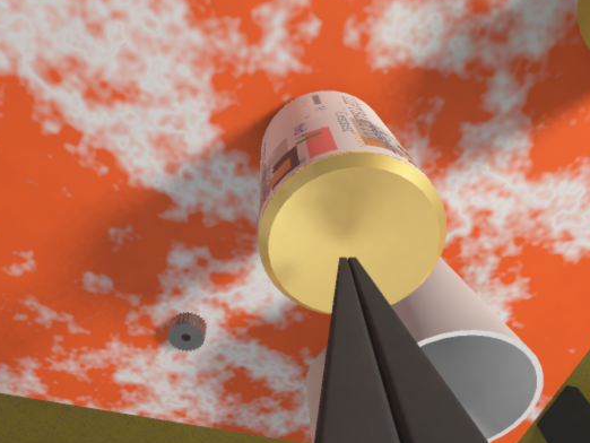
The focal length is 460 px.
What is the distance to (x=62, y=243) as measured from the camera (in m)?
0.29

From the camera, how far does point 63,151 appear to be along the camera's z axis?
266mm

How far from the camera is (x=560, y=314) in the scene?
34.5cm

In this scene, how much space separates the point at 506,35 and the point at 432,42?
0.04 m

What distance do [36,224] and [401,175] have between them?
23.9 centimetres

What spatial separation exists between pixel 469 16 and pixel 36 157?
0.26m

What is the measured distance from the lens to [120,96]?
0.25 meters

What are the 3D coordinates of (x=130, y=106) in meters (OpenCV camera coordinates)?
(-0.094, -0.065, 0.256)

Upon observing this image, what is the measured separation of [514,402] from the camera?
0.827 feet

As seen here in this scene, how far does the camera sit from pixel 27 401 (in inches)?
64.35

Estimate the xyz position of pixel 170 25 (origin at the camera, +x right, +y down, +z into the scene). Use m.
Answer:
(-0.066, -0.103, 0.237)

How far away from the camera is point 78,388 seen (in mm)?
357

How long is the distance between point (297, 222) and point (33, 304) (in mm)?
243

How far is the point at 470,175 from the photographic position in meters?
0.29
